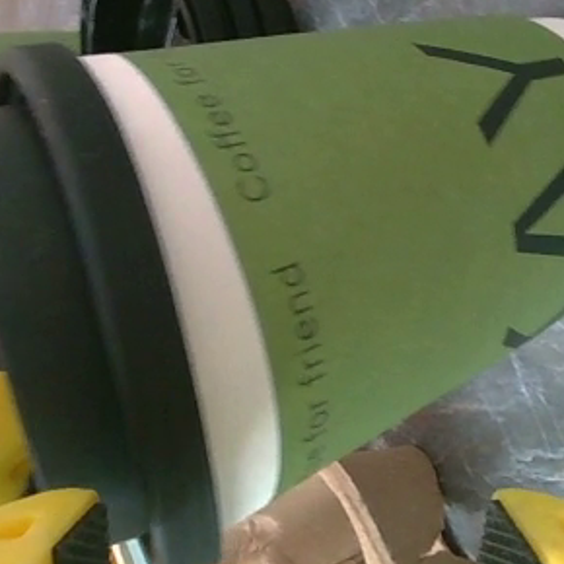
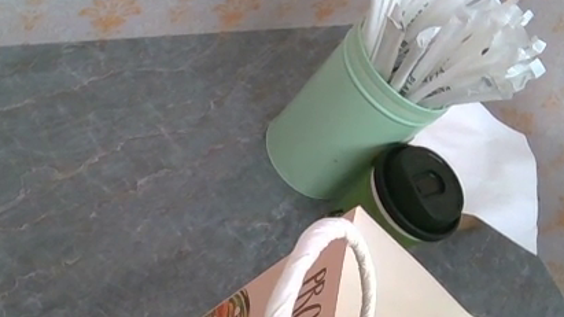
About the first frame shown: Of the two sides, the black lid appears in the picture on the left.
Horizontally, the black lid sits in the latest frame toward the right.
